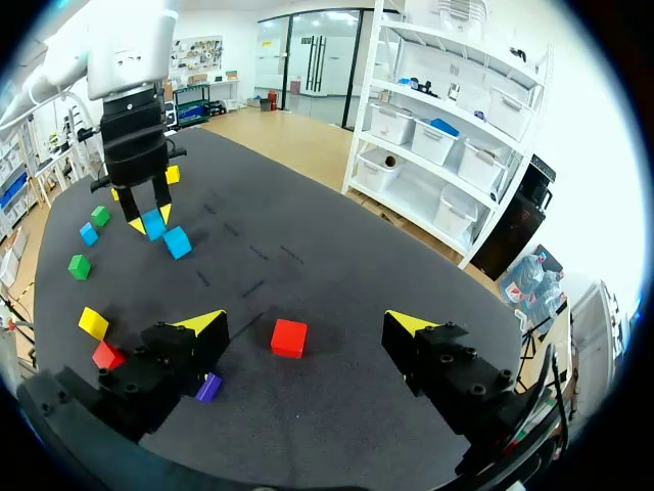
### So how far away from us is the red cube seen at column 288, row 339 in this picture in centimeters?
18.7 cm

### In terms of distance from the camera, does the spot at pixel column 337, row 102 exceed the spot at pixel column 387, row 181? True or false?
true

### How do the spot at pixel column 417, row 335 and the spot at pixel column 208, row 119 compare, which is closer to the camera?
the spot at pixel column 417, row 335

